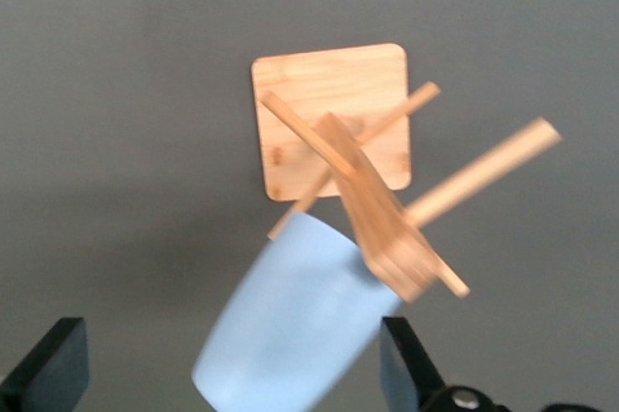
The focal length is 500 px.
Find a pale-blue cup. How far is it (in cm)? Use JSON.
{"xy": [303, 314], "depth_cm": 25.0}
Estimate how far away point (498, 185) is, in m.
0.57
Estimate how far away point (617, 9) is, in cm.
51.7
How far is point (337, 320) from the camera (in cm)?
24.8
